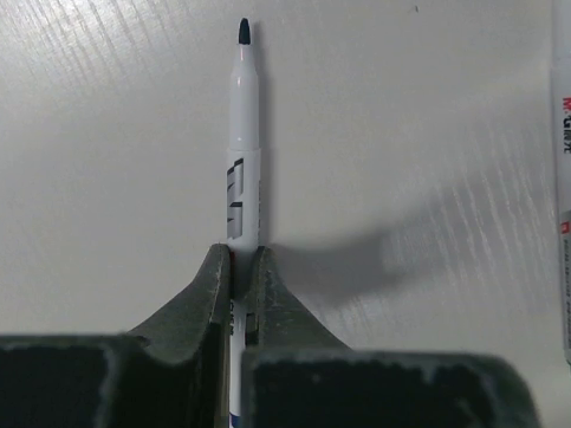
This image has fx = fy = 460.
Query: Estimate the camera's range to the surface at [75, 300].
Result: 16.4cm
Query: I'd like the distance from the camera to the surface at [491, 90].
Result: 12.9cm
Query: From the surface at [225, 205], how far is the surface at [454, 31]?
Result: 8.3cm
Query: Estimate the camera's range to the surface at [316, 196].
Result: 14.3cm
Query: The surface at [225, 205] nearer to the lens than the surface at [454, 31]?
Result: no
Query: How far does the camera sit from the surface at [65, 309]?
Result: 16.6cm
